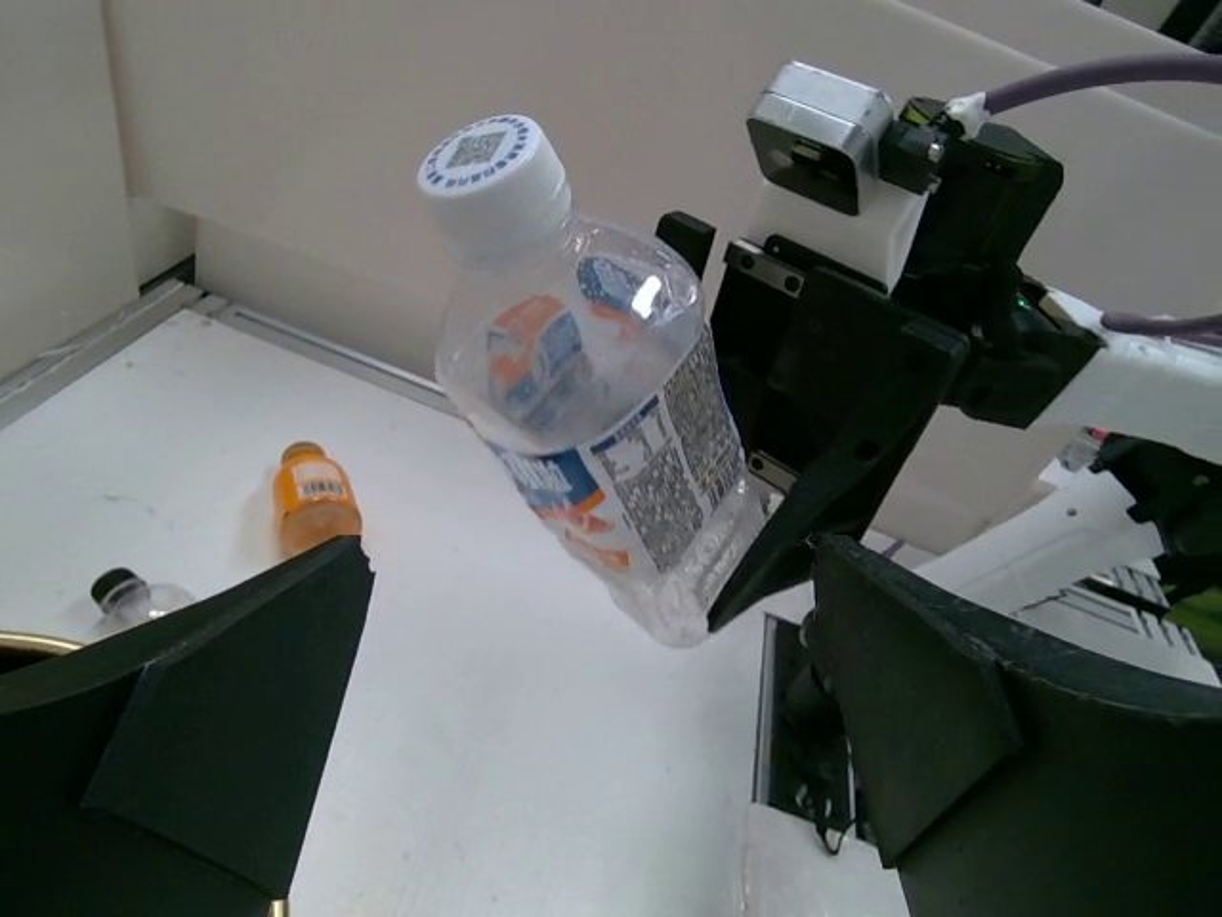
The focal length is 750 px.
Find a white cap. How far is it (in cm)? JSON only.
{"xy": [493, 182], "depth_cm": 14.9}
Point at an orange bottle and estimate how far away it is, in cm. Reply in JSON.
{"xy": [316, 505], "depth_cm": 59.1}
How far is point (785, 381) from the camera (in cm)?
28.5
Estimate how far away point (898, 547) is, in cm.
90.2
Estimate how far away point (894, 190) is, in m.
0.24
